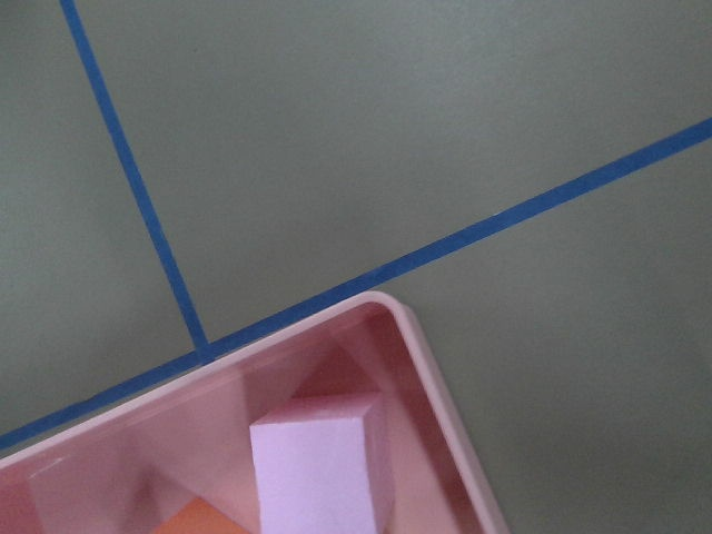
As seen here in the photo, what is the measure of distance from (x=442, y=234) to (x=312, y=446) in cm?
14.4

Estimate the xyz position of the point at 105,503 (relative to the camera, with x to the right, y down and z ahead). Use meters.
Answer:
(-0.175, 0.166, 0.356)

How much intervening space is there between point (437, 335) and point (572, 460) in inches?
4.11

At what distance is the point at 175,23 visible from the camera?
13.78 inches

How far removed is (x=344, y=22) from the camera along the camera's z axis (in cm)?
32.6

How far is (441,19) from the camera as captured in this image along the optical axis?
0.32 m

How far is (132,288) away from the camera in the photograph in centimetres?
35.6

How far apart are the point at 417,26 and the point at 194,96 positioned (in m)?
0.15

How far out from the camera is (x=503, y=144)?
30.6 cm

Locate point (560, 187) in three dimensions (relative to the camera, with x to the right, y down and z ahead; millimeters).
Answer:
(119, -45, 300)

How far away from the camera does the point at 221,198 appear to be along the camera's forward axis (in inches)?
13.48

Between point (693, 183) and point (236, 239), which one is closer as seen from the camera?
point (693, 183)

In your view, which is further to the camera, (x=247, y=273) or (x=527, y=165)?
(x=247, y=273)

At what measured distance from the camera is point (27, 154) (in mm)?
374

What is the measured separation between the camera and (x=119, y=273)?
0.36 metres

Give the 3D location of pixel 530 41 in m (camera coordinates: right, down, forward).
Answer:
(0.103, -0.132, 0.304)

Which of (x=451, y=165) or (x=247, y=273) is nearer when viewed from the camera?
(x=451, y=165)

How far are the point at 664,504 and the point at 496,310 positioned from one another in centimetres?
14.1

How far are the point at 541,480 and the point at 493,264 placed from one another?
0.13m

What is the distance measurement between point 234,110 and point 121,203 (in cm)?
10.3

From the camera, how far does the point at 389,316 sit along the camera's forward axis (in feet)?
1.04
